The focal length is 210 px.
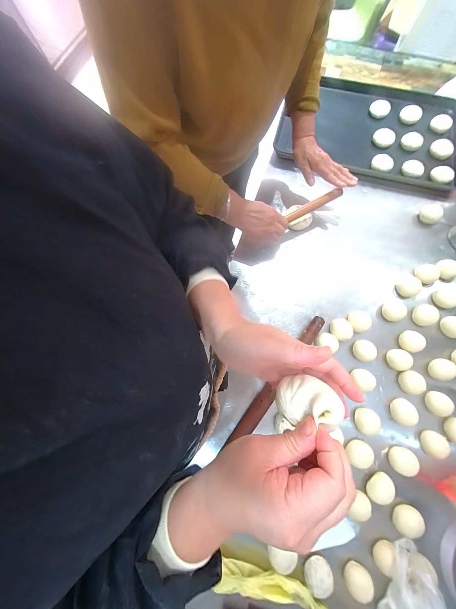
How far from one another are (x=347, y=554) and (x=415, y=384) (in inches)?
15.68

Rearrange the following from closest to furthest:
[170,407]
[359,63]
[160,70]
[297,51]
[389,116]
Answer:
[170,407] < [160,70] < [297,51] < [389,116] < [359,63]

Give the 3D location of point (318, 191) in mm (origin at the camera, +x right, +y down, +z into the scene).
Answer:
(304, -381, 716)

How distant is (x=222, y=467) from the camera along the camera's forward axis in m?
0.180

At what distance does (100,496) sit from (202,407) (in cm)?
11.7

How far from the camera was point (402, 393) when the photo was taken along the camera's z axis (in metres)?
0.524

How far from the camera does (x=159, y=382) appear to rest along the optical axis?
7.07 inches

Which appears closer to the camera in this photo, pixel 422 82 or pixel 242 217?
pixel 242 217

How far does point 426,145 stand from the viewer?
2.451ft

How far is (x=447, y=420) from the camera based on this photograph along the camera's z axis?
1.631ft

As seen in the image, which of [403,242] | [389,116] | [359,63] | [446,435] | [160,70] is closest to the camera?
[160,70]

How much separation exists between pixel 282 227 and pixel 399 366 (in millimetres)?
451

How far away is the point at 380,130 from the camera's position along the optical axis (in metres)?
0.754

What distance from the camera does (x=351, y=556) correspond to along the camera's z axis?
45.6cm

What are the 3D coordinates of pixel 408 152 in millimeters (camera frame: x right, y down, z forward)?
(635, -535, 749)

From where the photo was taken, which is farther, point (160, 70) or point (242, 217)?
point (242, 217)

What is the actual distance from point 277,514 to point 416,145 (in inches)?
43.37

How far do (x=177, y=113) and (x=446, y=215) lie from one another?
2.741 ft

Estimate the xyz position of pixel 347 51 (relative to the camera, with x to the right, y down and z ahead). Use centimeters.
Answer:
(74.2, -157.2, 132.5)

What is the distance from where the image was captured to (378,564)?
0.429m

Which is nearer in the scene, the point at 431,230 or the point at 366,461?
the point at 366,461

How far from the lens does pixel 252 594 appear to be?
1.306 feet

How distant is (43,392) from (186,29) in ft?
1.481
